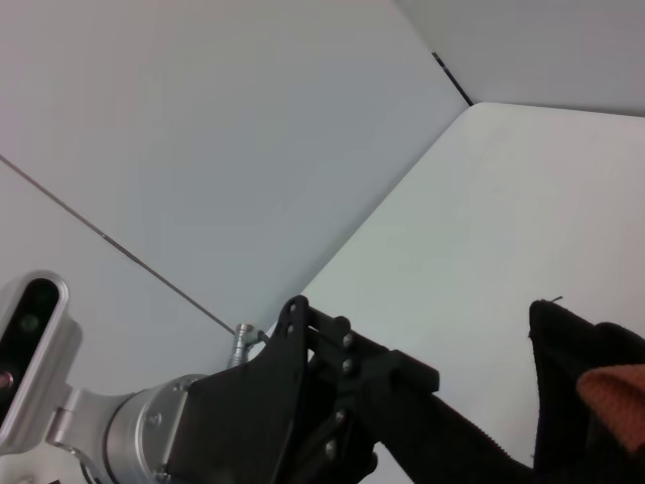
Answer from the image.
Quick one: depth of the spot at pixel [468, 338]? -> ~49.9 cm
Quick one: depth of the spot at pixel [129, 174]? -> ~63.8 cm
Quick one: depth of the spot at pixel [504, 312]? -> ~49.2 cm
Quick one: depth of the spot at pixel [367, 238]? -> ~70.6 cm
